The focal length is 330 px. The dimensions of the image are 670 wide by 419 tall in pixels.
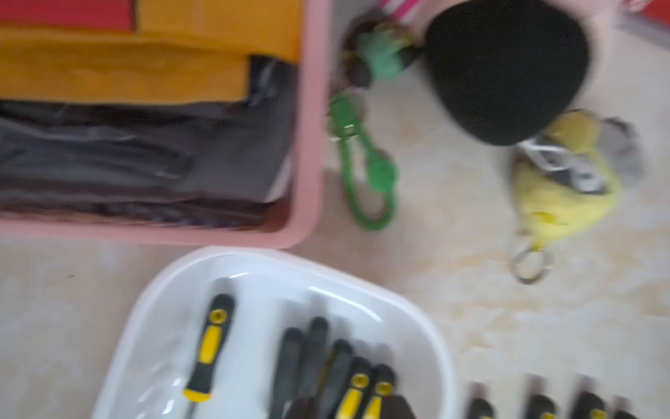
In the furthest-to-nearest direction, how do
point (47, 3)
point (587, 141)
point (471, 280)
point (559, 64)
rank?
point (471, 280) → point (587, 141) → point (559, 64) → point (47, 3)

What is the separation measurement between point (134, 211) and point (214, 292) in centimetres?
8.3

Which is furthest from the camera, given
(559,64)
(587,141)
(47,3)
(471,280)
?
(471,280)

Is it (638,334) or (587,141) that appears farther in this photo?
(638,334)

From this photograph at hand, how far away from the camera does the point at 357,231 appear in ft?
0.760

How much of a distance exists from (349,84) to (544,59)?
0.117 meters

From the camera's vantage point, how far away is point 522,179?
22.5cm

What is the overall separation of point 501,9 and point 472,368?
212 mm

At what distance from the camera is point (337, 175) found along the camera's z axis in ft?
0.764

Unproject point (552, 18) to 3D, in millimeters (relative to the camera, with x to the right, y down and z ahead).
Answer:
(94, -77, 143)

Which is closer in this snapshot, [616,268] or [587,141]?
[587,141]

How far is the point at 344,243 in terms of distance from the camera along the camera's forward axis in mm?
230

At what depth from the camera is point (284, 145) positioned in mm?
162

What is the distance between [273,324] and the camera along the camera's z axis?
0.723 ft

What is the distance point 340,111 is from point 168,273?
140 mm

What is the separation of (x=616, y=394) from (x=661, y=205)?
147 millimetres

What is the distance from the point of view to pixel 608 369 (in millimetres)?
243

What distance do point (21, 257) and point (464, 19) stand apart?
0.938ft

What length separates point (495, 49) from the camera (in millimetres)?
160

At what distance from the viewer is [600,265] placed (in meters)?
0.250

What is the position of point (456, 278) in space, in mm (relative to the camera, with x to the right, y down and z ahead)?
(90, 48, 237)

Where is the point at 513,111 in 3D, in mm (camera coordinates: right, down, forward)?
(96, -49, 176)
